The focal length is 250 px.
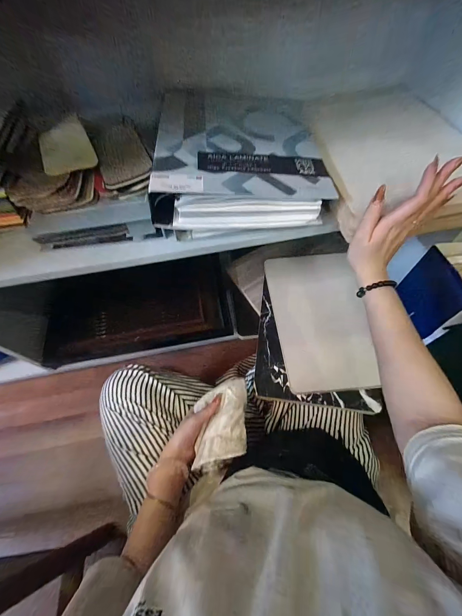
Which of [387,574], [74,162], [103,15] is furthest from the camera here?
[103,15]

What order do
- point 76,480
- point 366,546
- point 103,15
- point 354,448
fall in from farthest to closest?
point 76,480
point 103,15
point 354,448
point 366,546

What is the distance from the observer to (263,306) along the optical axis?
2.062 feet

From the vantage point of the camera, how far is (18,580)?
0.33 meters

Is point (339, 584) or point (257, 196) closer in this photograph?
point (339, 584)

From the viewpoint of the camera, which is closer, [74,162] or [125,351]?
[74,162]

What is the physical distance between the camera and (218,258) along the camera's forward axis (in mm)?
709

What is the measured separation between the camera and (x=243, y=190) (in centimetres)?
34.3

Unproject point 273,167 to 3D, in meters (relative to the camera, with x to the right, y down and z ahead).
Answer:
(0.064, -0.211, 0.372)

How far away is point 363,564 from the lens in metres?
0.18

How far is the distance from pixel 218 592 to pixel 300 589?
59mm

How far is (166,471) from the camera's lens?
40.4 cm

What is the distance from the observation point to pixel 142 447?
17.29 inches

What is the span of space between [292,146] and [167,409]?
1.695 ft

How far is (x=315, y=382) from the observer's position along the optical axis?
51.1 centimetres

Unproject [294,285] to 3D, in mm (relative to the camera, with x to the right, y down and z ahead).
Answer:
(162, -58, 631)

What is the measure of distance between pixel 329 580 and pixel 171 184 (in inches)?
16.34

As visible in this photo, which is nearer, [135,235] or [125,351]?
[135,235]

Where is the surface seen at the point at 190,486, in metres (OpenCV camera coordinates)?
(-0.071, 0.308, 0.430)

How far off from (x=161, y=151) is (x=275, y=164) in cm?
17.0

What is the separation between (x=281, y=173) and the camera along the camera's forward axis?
0.36 metres

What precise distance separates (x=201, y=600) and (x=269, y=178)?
434 millimetres

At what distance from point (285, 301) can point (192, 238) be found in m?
0.30
